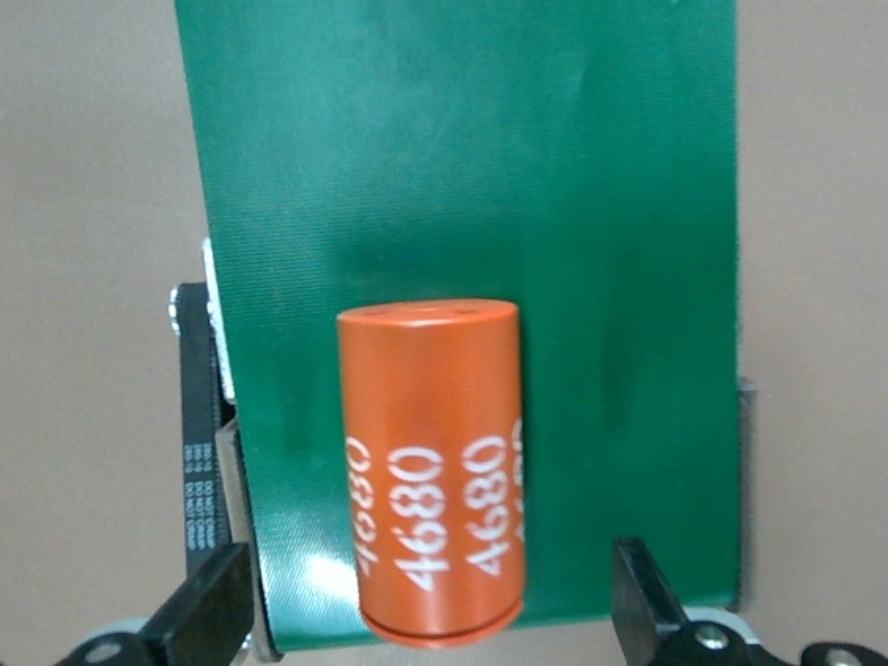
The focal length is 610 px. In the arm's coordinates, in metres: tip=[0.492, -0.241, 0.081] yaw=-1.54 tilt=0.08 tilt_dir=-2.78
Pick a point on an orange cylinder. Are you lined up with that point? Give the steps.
Orange cylinder: at (429, 367)
Where the gripper would land: (436, 553)
Error right in the image ≈ 0.001 m
Error up in the image ≈ 0.055 m
Image right, in the arm's axes = (cos(yaw), sin(yaw)) = (cos(-1.54), sin(-1.54)) = (0.031, -1.000)
Image up, in the arm's axes = (-sin(yaw), cos(yaw)) = (1.000, 0.031)
Move = error right · image right + error up · image up = 0.001 · (0.031, -1.000) + 0.055 · (1.000, 0.031) = (0.055, 0.001) m
Goal = tip + move = (0.492, -0.241) + (0.055, 0.001) = (0.547, -0.240) m
Length of the move = √(0.055² + 0.001²) = 0.055 m
Lined up (within 0.02 m)? 0.055 ≥ 0.02, so no
